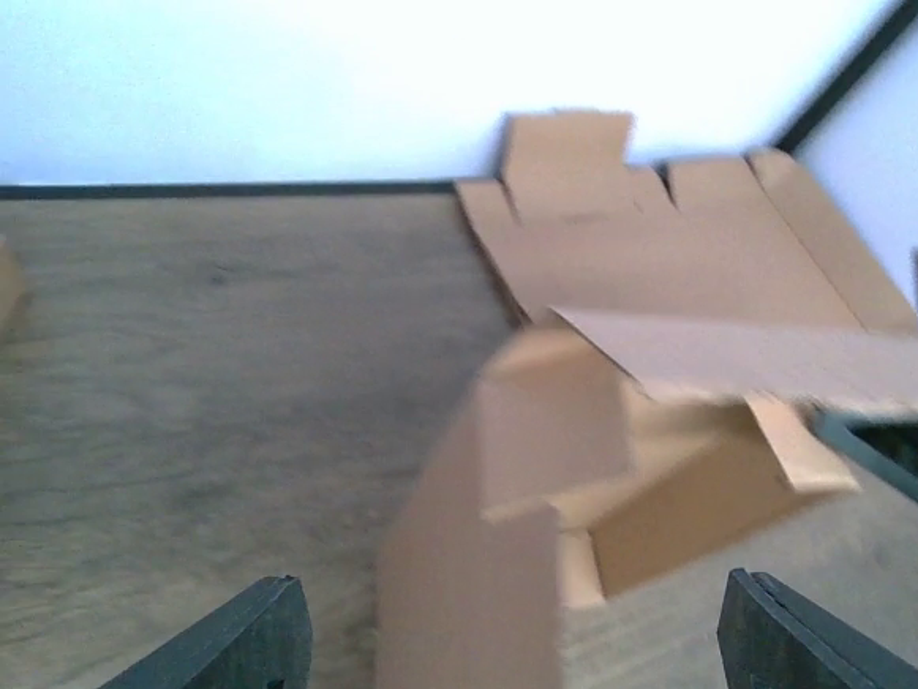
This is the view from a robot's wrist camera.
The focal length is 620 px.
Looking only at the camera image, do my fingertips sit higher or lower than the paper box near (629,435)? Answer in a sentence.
The fingertips are lower in the camera image.
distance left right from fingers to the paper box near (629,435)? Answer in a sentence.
The lateral move that lines the hand up with the paper box near (629,435) is 38 millimeters right.
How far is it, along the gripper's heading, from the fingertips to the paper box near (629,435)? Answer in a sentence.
The approach depth from the fingertips to the paper box near (629,435) is about 108 millimeters.
